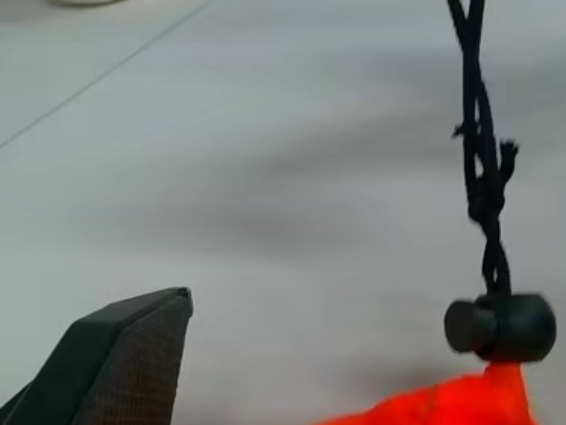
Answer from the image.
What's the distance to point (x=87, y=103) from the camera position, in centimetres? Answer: 33.3 cm
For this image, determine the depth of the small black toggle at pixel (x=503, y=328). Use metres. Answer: 0.109 m
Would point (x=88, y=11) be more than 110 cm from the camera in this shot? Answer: no
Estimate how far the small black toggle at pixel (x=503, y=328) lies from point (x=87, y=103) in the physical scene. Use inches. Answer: 11.0 in
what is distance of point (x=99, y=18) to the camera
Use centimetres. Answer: 43.8 cm
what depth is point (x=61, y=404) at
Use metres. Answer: 0.064 m
